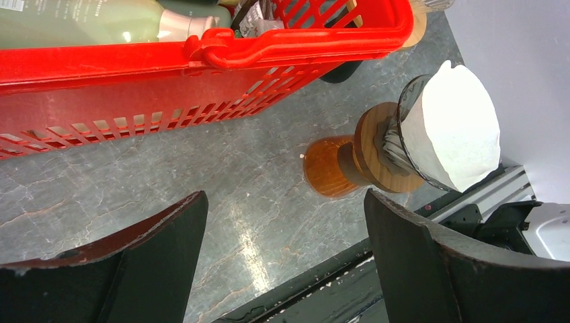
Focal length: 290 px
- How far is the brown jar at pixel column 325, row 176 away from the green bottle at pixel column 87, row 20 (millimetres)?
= 292
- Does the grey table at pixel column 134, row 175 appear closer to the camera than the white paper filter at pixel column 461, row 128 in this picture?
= no
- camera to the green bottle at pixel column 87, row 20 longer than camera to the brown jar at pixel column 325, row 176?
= no
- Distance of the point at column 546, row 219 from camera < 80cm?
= yes
